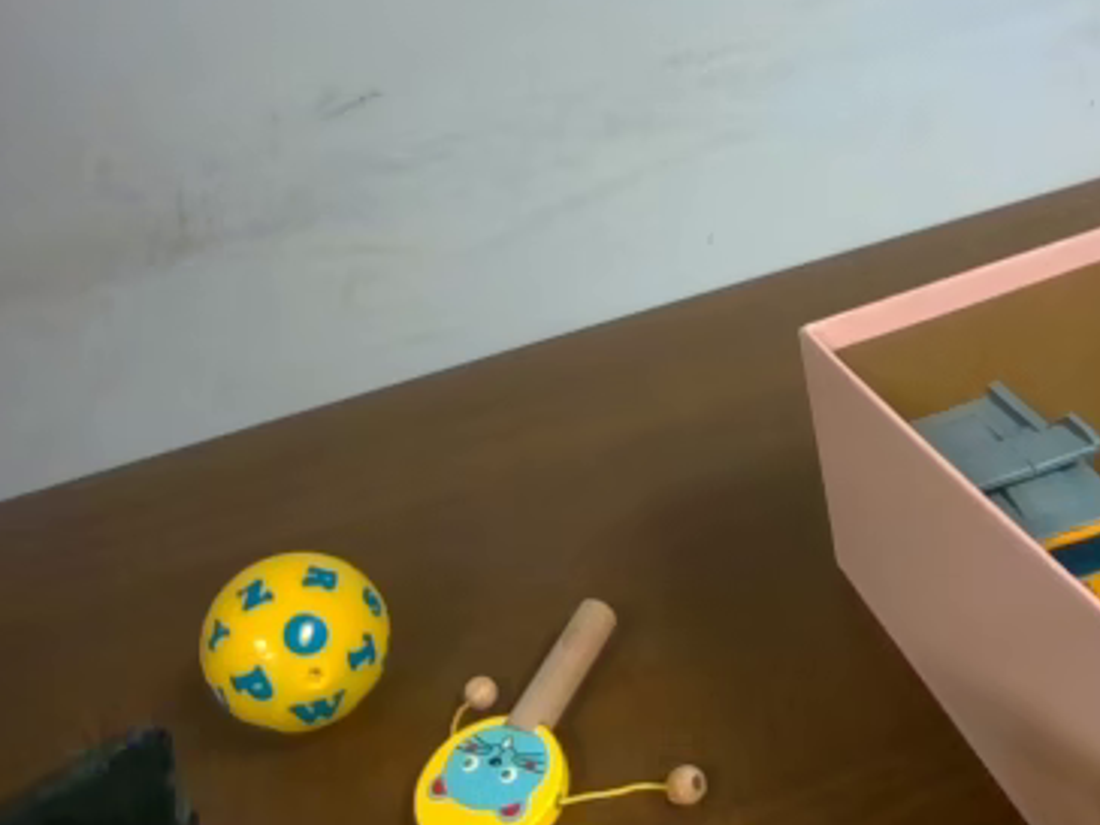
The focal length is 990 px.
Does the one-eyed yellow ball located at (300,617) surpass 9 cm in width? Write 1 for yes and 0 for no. 0
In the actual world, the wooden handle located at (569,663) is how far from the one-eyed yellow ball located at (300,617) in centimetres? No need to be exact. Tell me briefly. Looks like 9 cm.
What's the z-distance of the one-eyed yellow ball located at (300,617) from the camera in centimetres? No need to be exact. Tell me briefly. I'd estimate 33 cm.
